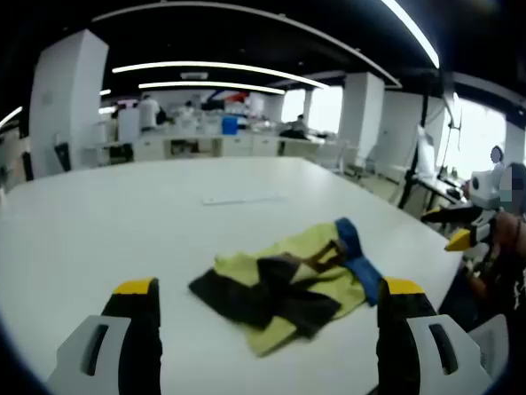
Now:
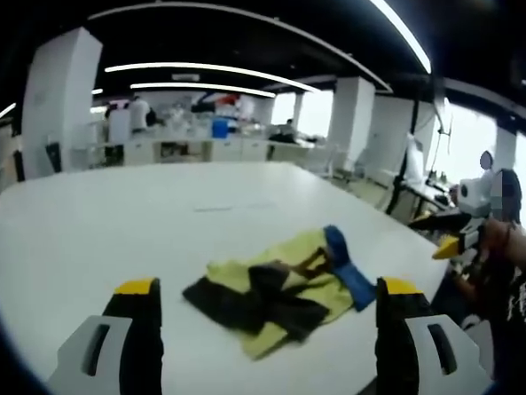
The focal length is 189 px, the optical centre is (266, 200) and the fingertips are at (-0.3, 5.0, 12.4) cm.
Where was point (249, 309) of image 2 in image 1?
[256, 303]
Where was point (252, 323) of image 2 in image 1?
[258, 318]
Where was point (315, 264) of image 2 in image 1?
[326, 257]
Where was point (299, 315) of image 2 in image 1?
[309, 310]
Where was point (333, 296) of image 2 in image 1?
[346, 289]
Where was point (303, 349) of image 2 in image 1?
[312, 345]
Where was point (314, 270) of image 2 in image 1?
[325, 263]
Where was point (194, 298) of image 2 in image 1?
[200, 291]
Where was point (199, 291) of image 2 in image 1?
[205, 284]
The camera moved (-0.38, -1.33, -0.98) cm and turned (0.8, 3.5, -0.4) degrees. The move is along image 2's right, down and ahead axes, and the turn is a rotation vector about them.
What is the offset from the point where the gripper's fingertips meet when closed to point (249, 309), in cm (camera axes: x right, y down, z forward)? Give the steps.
Match in image 1: (256, 303)
Lens distortion: too large to triangulate
Depth by eye: about 23.9 cm
Right of the camera: about -2.5 cm
Down from the camera: about 15.8 cm
Offset = (right, down, depth) - fingertips = (-2.5, 15.8, 23.9) - (-0.3, 5.0, 12.4) = (-2.2, 10.8, 11.5) cm
Between the fingers? no
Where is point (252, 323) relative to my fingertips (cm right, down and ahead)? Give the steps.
Match in image 1: (258, 318)
Lens distortion: too large to triangulate
Depth by eye: about 22.7 cm
Right of the camera: about -2.0 cm
Down from the camera: about 17.5 cm
Offset = (right, down, depth) - fingertips = (-2.0, 17.5, 22.7) - (-0.3, 5.0, 12.4) = (-1.7, 12.5, 10.3) cm
Between the fingers? no
